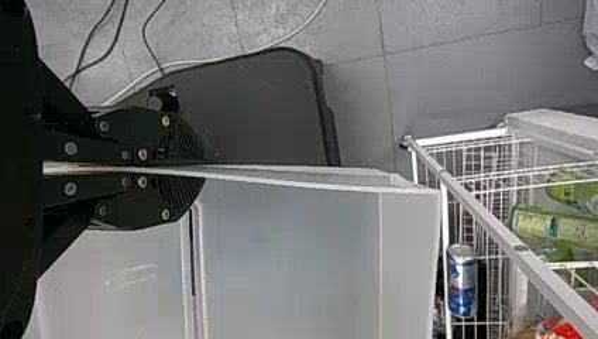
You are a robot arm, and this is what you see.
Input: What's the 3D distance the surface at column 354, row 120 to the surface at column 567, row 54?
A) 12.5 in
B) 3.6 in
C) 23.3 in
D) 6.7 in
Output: C) 23.3 in
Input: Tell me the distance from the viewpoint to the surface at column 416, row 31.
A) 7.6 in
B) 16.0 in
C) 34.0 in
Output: C) 34.0 in
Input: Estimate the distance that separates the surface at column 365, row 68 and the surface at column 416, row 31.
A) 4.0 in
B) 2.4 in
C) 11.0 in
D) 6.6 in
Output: D) 6.6 in
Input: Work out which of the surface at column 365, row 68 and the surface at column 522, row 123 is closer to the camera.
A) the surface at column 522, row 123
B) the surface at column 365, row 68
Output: A) the surface at column 522, row 123
